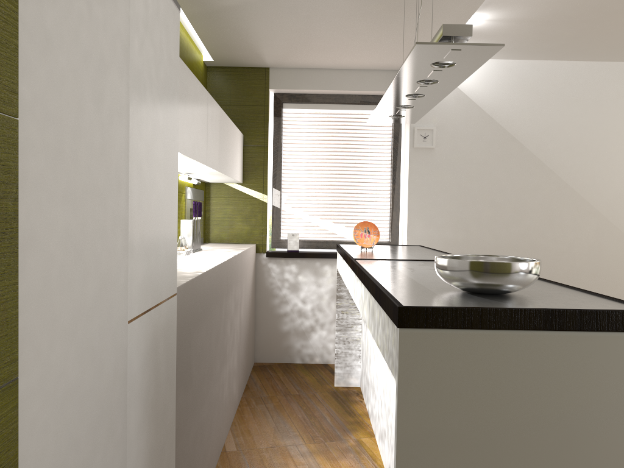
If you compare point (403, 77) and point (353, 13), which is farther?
point (353, 13)

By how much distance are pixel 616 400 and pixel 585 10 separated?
10.3ft

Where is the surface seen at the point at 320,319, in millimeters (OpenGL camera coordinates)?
(75, -774, -4923)

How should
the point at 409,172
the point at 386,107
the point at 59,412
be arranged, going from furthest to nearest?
1. the point at 409,172
2. the point at 386,107
3. the point at 59,412

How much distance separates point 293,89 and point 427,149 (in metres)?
1.31

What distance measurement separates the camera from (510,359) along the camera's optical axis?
1.34 meters

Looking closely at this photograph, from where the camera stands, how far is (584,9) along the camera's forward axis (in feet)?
11.8

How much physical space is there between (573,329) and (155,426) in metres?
1.25

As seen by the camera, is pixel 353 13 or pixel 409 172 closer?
pixel 353 13

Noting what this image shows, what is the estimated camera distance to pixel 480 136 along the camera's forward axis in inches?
188

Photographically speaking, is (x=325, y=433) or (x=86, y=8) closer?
(x=86, y=8)

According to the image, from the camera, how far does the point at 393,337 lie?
4.67 ft

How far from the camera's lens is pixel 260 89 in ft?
15.9

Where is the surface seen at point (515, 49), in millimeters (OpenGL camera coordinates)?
(1682, 1521, -4460)

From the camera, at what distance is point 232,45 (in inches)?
166

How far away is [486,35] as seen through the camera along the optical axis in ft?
13.5

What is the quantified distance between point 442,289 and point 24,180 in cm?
123

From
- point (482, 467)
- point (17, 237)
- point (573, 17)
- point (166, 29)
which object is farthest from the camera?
point (573, 17)

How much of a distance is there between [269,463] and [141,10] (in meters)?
2.38

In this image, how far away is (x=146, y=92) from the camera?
154 centimetres

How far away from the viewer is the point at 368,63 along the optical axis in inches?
183

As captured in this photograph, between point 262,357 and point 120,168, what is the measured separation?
3.82 meters

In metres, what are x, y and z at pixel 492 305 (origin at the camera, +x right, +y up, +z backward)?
(0.47, -0.19, -1.40)
